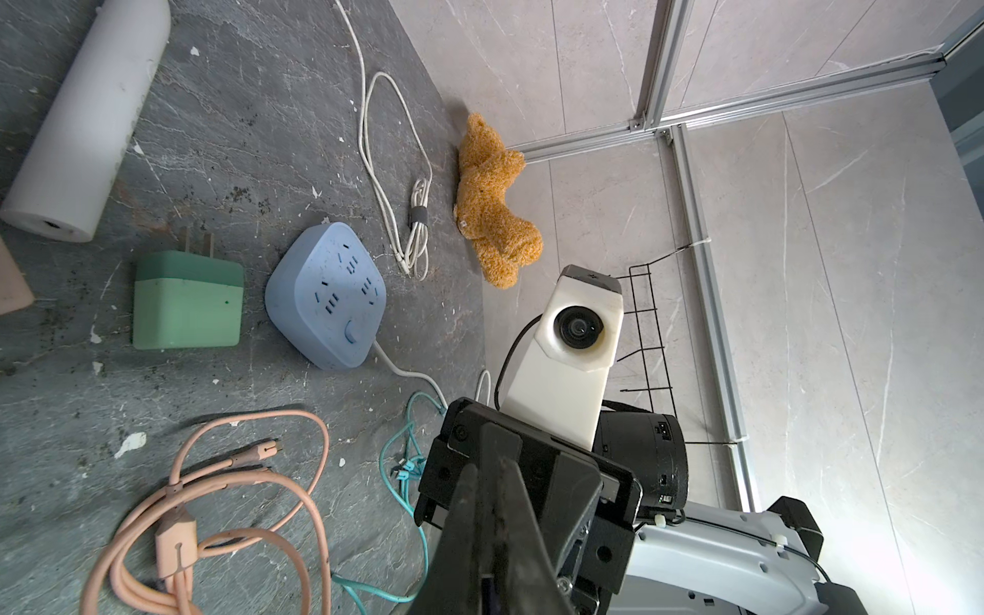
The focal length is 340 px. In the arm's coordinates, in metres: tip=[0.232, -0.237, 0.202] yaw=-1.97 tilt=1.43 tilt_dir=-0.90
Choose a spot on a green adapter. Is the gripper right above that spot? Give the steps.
Green adapter: at (189, 287)
Spot straight below the gripper: (44, 504)
Offset right in the image ≈ -0.008 m, ignoring height (the point only appears right of the landing spot because of the viewpoint)
Offset up in the image ≈ 0.089 m
Image right, in the arm's axes = (cos(yaw), sin(yaw)) = (cos(-1.97), sin(-1.97)) = (-0.389, -0.921)
Image up, in the arm's axes = (-sin(yaw), cos(yaw)) = (0.921, -0.389)
Move = offset right * image right + offset up * image up = -0.008 * (-0.389, -0.921) + 0.089 * (0.921, -0.389) = (0.085, -0.027) m
Goal = tip + move = (0.232, -0.237) + (0.085, -0.027) = (0.317, -0.264) m
Distance to move = sqrt(0.085^2 + (-0.027)^2) = 0.089 m
Lined up (within 0.02 m)? 0.089 >= 0.02, so no
